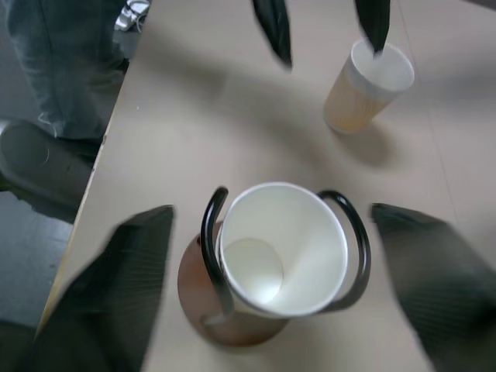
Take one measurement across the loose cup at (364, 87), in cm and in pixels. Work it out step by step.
Real size ~ 6.2 cm
Edge pixels: (338, 75), (391, 101)
Apparent size = sqrt((391 - 338)**2 + (101 - 75)**2) = 59 px
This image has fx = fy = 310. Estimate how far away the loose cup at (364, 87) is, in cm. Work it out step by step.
Distance = focal length * real size / apparent size = 310 * 6.2 / 59 = 32.6 cm
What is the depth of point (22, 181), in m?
0.37
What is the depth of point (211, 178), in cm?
30.1
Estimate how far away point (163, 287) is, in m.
0.09
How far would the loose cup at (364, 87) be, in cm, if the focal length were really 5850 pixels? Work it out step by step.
Distance = focal length * real size / apparent size = 5850 * 6.2 / 59 = 614.7 cm
